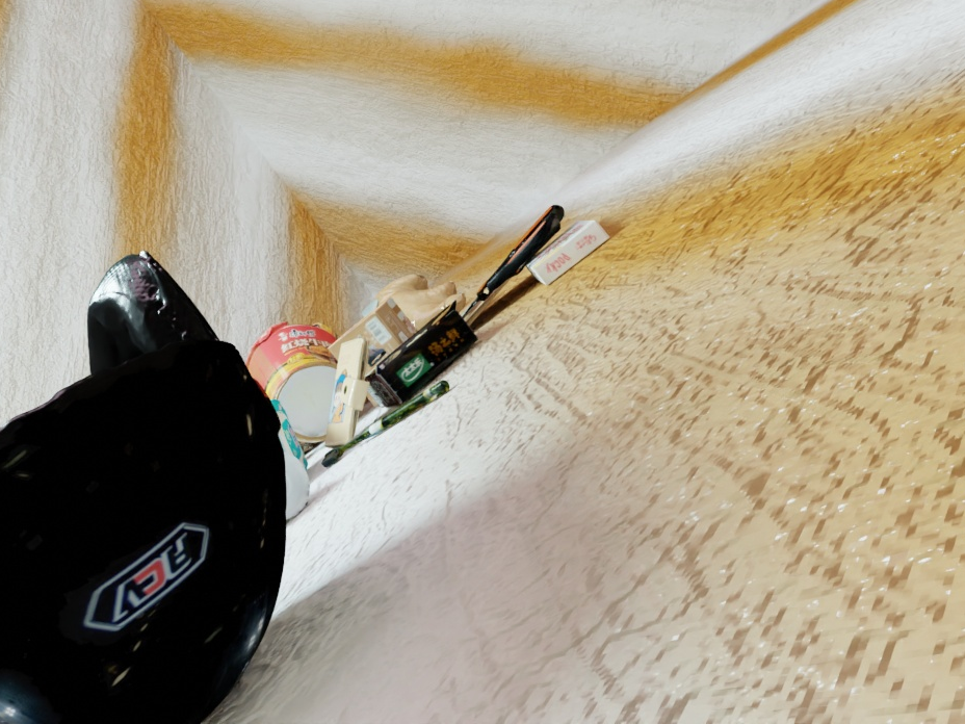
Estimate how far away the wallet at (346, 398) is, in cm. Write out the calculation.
Edge pixels: (358, 337), (342, 445)
Real size ~ 11.5 cm
Size in pixels = sqrt((358 - 342)**2 + (445 - 337)**2) = 109 px
Focal length ~ 950 px
Distance = focal length * real size / size in pixels = 950 * 11.5 / 109 = 100.2 cm
